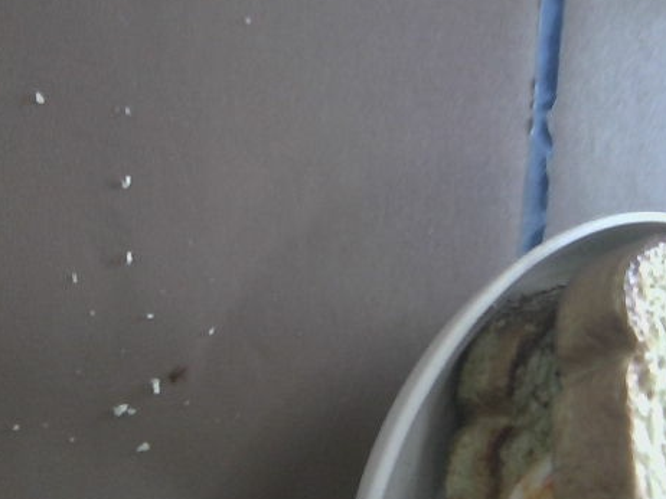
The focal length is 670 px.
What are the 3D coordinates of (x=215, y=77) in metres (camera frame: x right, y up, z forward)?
(-0.035, 0.051, 0.200)

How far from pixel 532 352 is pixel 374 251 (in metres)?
0.076

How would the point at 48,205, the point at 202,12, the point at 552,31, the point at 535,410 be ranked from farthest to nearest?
the point at 552,31, the point at 202,12, the point at 48,205, the point at 535,410

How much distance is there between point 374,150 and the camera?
22.7cm

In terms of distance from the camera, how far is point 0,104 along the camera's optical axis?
17.1 cm

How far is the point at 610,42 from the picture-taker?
0.930 ft

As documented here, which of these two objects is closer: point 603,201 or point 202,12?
point 202,12

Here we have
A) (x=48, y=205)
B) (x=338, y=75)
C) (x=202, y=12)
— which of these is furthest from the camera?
(x=338, y=75)

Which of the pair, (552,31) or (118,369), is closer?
(118,369)

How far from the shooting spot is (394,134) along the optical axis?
231 mm

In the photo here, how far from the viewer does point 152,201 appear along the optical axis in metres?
0.190

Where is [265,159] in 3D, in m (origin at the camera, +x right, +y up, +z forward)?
(-0.021, 0.028, 0.208)

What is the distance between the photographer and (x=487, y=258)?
25.0cm

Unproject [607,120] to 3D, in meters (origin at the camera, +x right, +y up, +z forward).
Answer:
(0.112, 0.052, 0.282)

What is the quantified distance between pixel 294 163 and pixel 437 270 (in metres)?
0.065

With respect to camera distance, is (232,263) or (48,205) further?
(232,263)

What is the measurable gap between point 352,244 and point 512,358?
7.4 centimetres

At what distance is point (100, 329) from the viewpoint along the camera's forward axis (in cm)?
18.2

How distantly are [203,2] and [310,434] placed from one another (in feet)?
0.448

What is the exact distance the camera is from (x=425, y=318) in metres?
0.236

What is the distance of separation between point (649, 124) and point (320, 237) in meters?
0.166

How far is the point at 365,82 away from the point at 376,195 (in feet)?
0.123

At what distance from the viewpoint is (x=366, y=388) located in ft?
0.732
